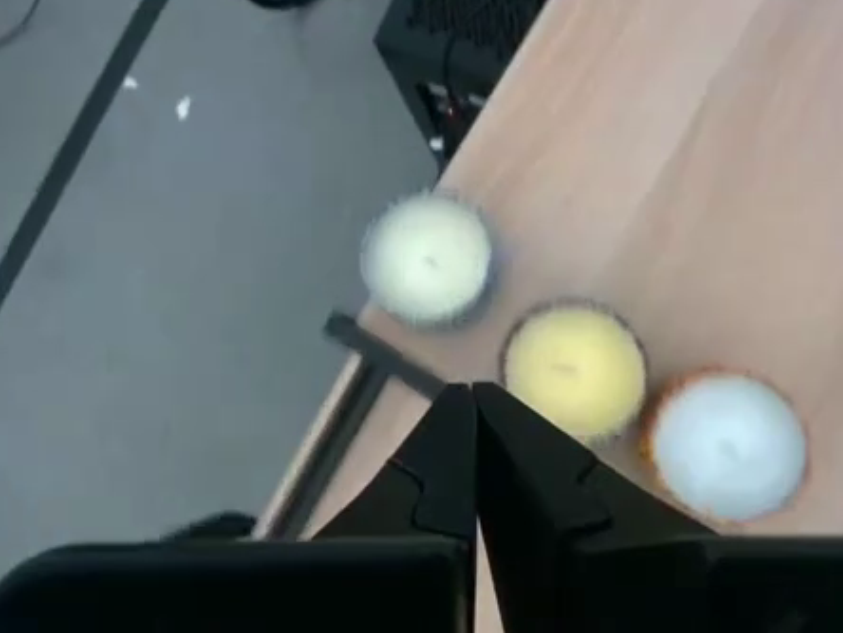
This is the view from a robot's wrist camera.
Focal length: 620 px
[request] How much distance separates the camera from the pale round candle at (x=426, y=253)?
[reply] 26.2 centimetres.
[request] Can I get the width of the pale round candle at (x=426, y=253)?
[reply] 5.6 centimetres.
